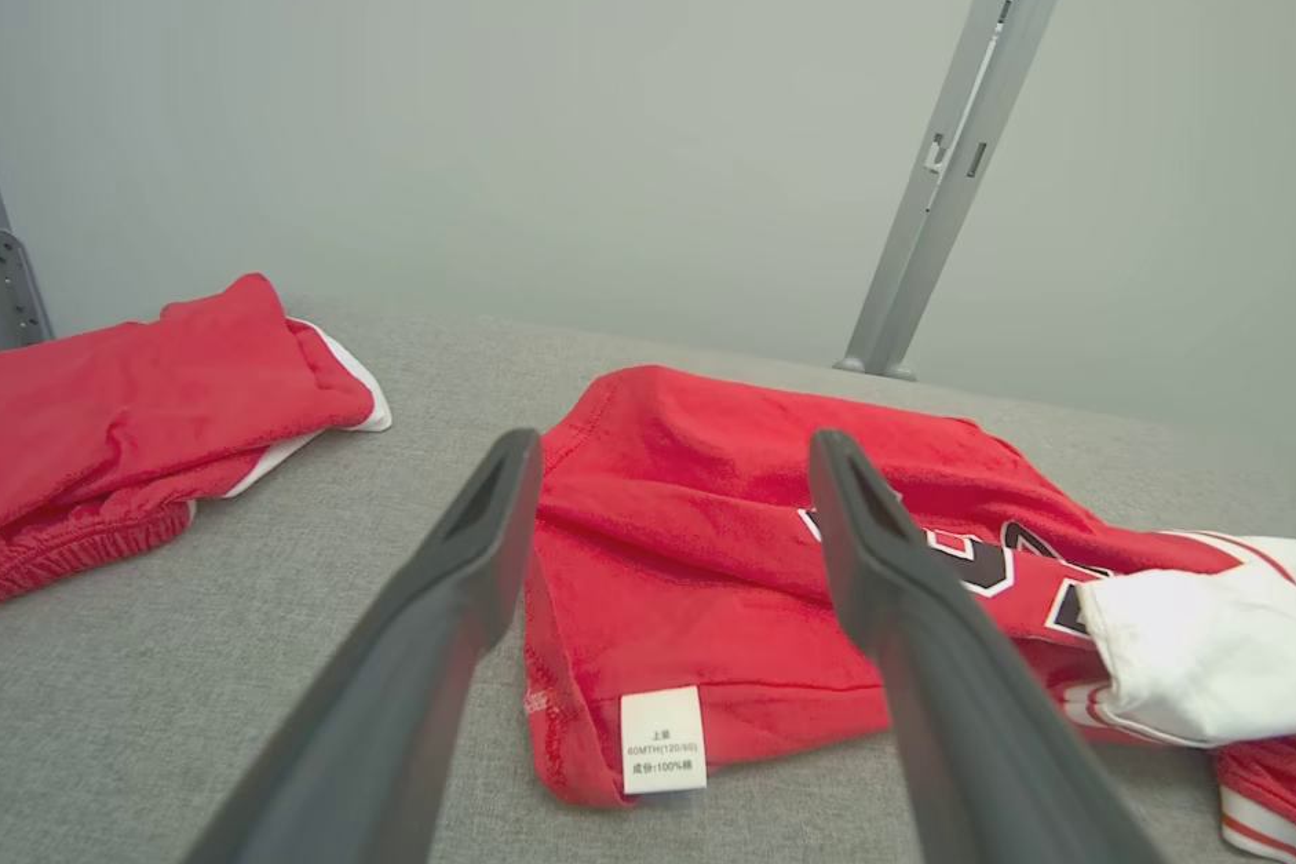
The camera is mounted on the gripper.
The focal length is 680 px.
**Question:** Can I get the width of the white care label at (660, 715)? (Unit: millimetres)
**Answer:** ~26 mm

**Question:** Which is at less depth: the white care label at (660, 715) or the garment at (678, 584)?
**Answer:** The white care label

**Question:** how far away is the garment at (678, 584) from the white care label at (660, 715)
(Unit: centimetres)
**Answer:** ~6.4 cm

